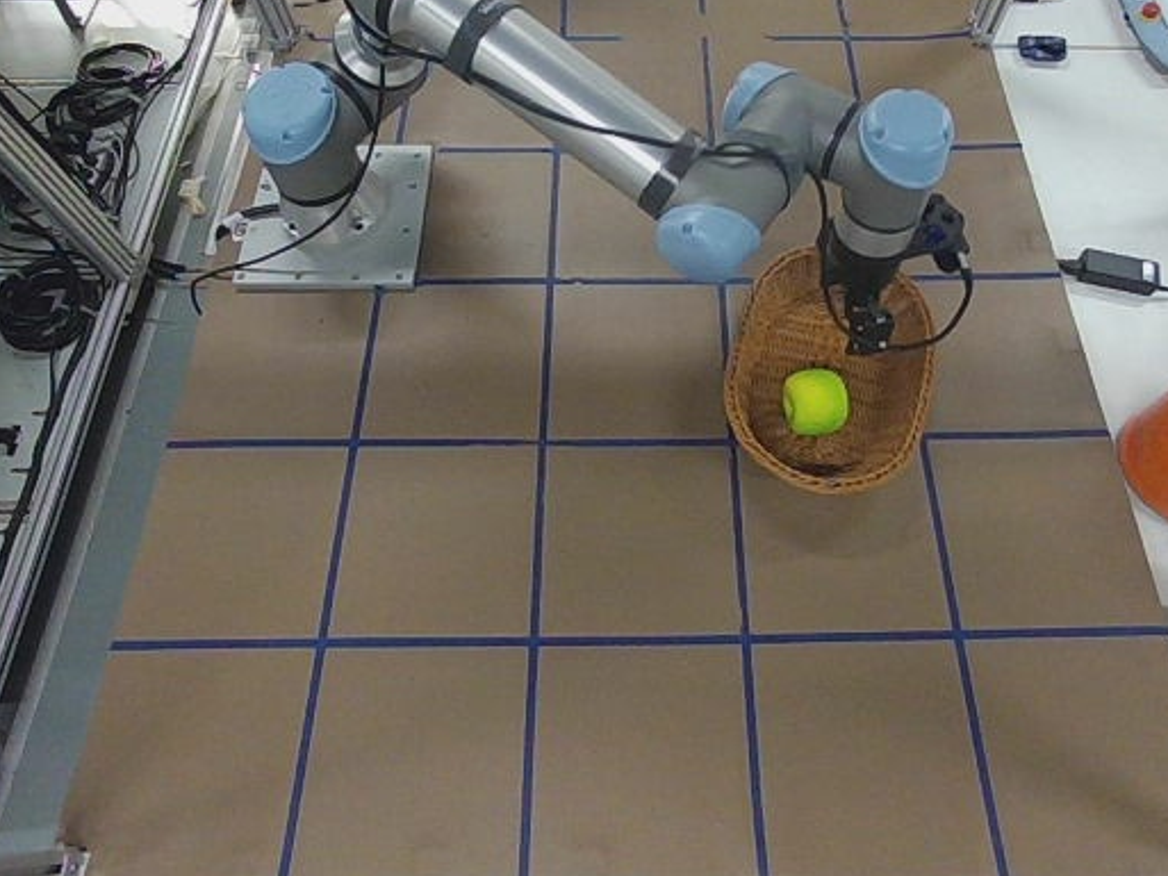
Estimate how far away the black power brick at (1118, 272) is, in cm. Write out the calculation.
Physical span ≈ 12.3 cm
Edges: (1077, 263), (1159, 280)
Span in the image = √((1159 - 1077)² + (280 - 263)²) = 84 px
Focal length ≈ 840 px
Depth = focal length × physical span / span in the image = 840 × 12.3 / 84 = 123.0 cm
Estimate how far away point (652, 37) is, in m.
1.427
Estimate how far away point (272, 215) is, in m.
1.210
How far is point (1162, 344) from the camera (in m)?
1.216
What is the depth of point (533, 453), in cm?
105.6
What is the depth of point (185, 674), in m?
0.931
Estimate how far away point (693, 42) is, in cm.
141.9
